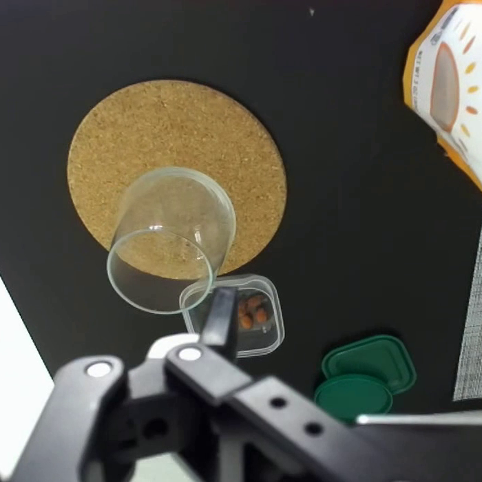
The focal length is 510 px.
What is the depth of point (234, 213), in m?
0.43
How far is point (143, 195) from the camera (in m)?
0.37
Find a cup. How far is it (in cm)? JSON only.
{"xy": [175, 224], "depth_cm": 34.2}
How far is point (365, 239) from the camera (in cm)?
46.1
